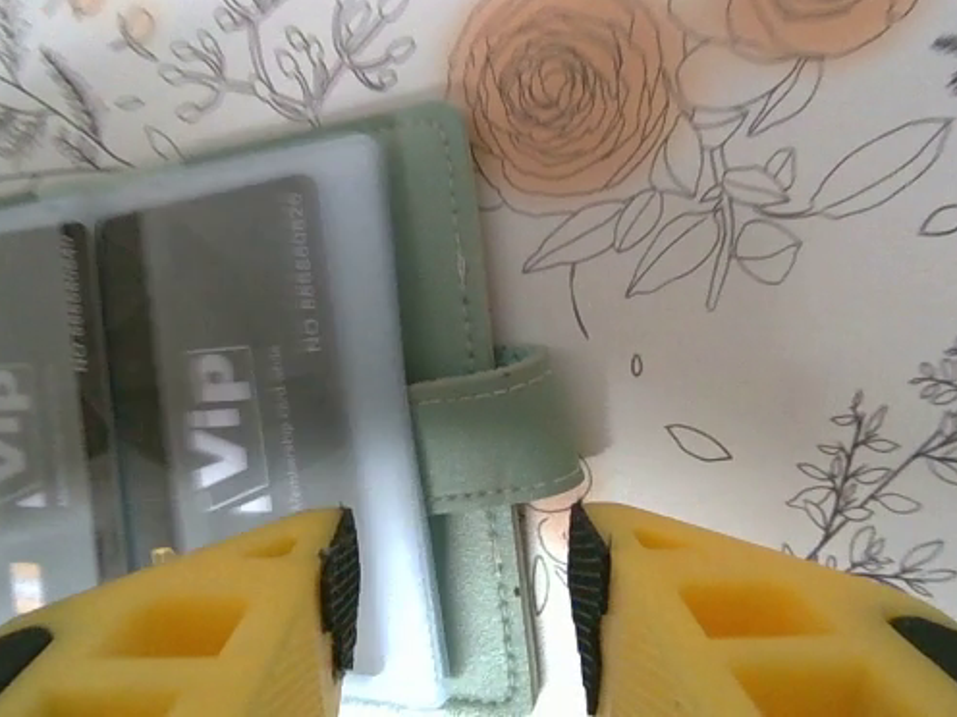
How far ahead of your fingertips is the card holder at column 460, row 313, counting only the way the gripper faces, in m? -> Roughly 0.039 m
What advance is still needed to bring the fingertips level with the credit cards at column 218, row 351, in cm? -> Roughly 4.8 cm
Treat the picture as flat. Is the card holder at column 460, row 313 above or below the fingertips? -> Above
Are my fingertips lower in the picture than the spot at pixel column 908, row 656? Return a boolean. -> False
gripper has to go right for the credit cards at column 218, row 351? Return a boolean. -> False
